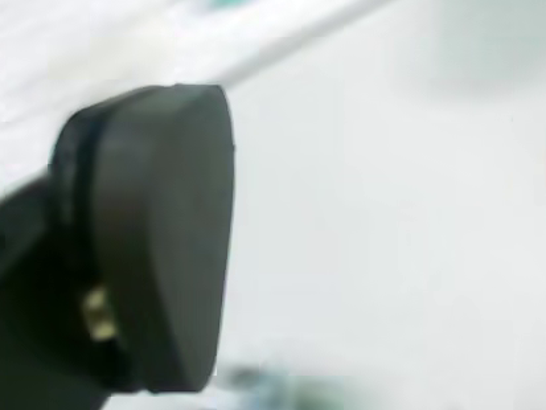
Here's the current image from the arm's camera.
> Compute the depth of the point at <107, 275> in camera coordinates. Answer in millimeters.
90 millimeters
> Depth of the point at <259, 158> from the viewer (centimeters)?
38.6 centimeters
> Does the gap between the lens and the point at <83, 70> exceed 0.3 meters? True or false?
true
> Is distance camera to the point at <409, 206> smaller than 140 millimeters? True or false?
false
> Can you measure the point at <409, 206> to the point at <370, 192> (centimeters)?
2.2 centimeters
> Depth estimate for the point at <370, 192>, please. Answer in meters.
0.347 meters
